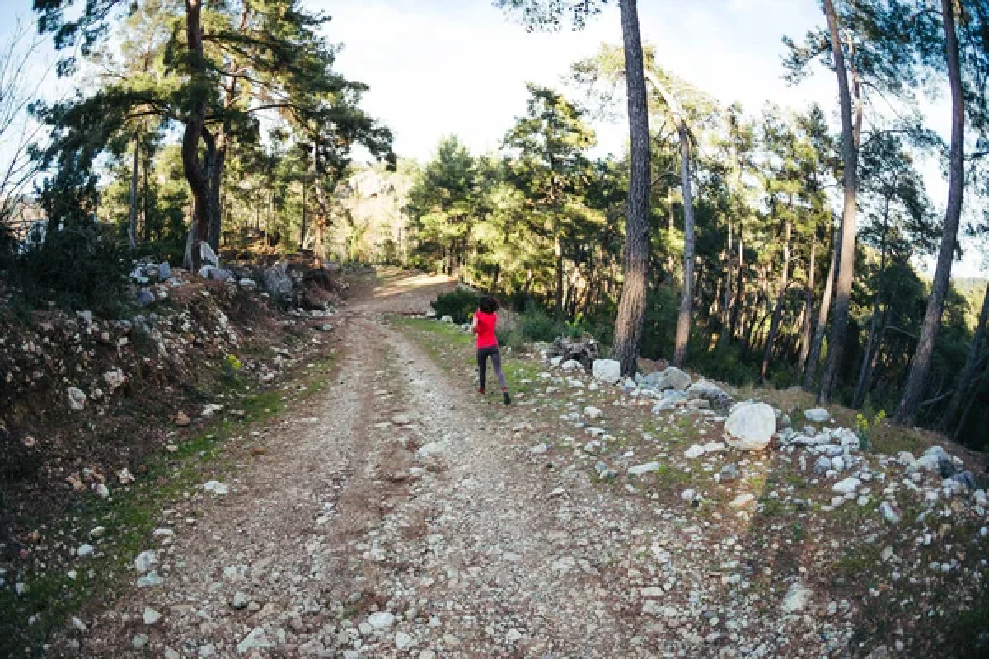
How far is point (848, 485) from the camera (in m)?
4.64
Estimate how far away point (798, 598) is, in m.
3.67
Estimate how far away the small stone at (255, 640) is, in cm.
341.0
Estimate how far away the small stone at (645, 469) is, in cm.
564.8
